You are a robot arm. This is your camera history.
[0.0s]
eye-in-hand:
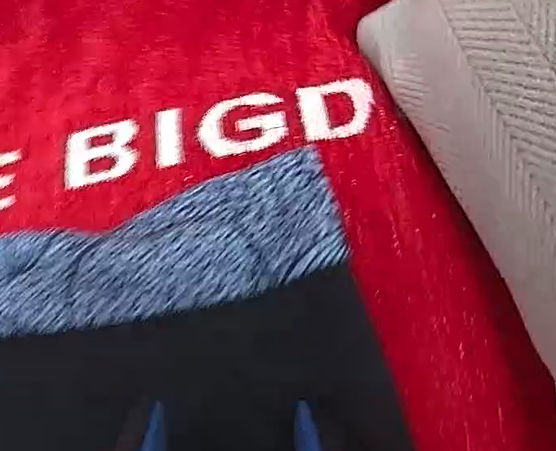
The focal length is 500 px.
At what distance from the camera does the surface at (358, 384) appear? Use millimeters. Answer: 135
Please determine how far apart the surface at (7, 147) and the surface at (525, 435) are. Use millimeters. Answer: 227
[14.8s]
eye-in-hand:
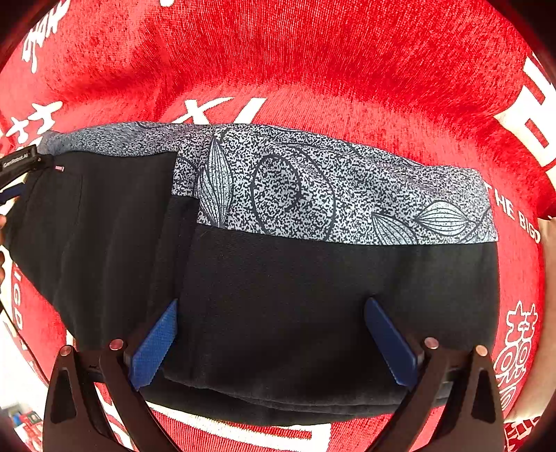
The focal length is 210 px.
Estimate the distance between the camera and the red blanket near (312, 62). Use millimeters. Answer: 145
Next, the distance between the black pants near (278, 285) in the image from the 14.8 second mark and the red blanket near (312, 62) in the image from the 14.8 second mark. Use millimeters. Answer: 191
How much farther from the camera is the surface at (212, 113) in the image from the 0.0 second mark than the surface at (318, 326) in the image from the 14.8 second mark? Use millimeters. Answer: 90
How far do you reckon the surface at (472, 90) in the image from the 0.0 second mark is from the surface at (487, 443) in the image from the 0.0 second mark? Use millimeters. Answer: 109
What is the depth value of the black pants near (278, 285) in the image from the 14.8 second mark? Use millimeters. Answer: 106
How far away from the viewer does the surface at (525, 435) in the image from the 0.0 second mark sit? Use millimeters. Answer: 141
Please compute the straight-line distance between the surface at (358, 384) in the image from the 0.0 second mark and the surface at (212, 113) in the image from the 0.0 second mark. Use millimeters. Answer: 112
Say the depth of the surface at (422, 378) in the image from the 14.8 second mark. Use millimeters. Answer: 45
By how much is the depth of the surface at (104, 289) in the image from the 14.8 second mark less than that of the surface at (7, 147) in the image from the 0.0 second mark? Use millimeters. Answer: 78
